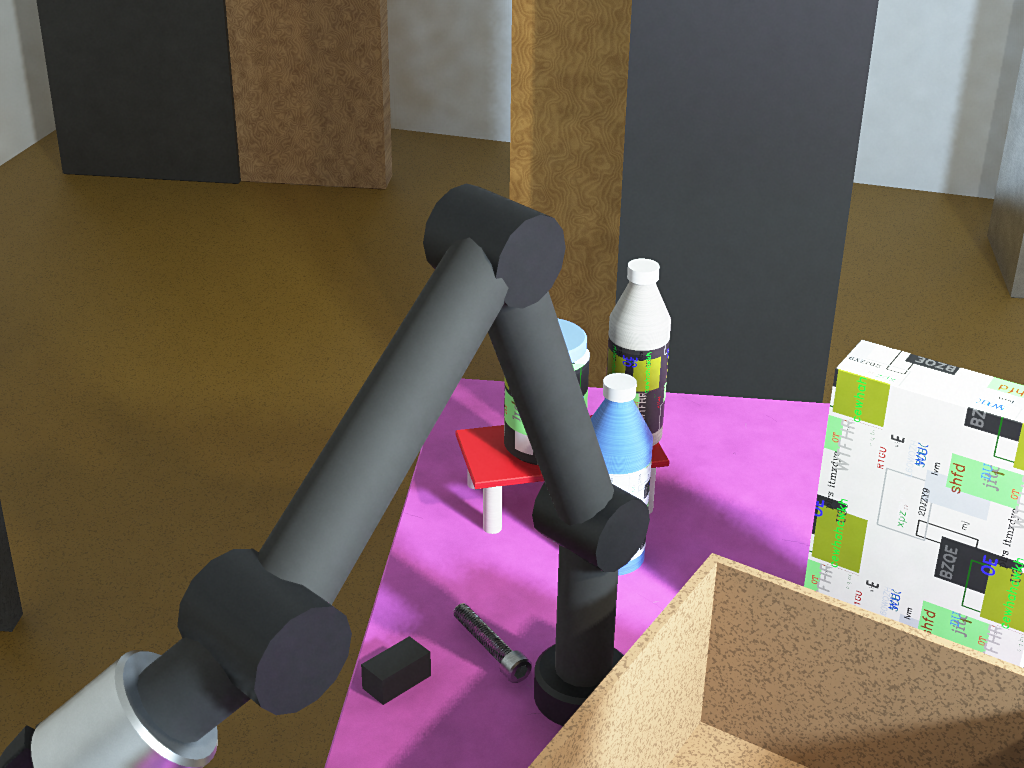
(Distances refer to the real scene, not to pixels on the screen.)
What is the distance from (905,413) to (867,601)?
18.3 cm

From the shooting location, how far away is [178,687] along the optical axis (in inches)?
30.37

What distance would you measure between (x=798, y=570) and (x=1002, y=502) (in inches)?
13.30

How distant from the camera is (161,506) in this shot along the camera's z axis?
2.84 metres

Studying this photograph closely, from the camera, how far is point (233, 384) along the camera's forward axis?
323.3 cm

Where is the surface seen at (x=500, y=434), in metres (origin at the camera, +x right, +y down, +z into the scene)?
(-0.012, 0.051, 1.504)

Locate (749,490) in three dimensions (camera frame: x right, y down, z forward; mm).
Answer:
(246, 110, 1536)

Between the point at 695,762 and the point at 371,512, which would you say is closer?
the point at 371,512

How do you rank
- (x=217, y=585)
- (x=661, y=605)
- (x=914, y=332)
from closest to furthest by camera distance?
(x=217, y=585) → (x=661, y=605) → (x=914, y=332)

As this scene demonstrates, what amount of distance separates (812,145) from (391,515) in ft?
3.73

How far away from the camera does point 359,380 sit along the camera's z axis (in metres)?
3.25

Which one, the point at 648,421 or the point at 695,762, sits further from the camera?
the point at 648,421

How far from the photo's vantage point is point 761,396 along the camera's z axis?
2.32 meters

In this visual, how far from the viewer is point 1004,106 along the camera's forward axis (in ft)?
13.21

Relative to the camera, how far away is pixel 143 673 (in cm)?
79.0

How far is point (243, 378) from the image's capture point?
3256 millimetres

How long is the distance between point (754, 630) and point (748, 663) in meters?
0.04
